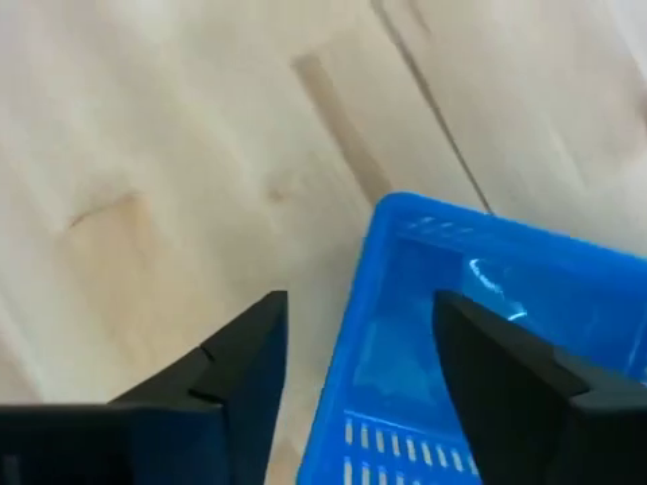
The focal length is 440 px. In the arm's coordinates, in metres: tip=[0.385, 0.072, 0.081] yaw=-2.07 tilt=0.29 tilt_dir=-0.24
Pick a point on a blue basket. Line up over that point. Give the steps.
Blue basket: at (576, 313)
Going straight down, the gripper lands at: (369, 266)
Offset right in the picture: about 0.090 m
Offset up in the picture: about -0.019 m
Picture right, in the arm's axes = (cos(yaw), sin(yaw)) = (cos(-2.07), sin(-2.07)) = (-0.479, -0.878)
Picture up, in the arm's axes = (-sin(yaw), cos(yaw)) = (0.878, -0.479)
Move = offset right * picture right + offset up * picture up = 0.090 * (-0.479, -0.878) + (-0.019) * (0.878, -0.479) = (-0.060, -0.070) m
Target = tip + move = (0.385, 0.072) + (-0.060, -0.070) = (0.325, 0.002) m
Distance to move = sqrt((-0.060)^2 + (-0.070)^2) = 0.092 m
Lined up to begin with (within 0.02 m)? 0.092 >= 0.02, so no
